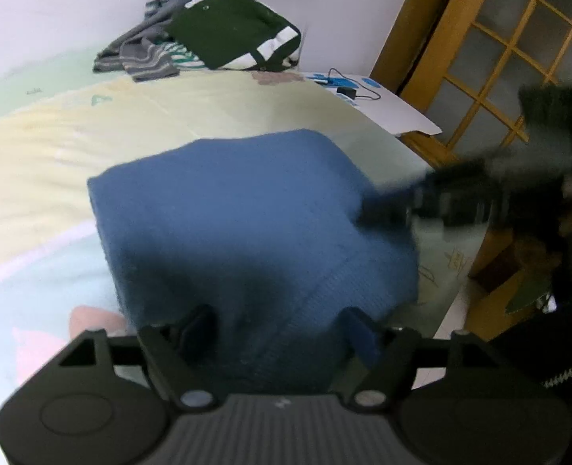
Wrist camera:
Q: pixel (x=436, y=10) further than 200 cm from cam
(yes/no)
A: no
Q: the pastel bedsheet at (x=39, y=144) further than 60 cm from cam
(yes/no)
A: no
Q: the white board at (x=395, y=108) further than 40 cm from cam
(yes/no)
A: yes
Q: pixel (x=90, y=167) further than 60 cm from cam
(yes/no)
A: no
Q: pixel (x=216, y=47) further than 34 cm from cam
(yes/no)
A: yes
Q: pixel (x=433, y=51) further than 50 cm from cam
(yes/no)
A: yes
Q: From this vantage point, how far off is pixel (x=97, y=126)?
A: About 30.4 cm from the camera.
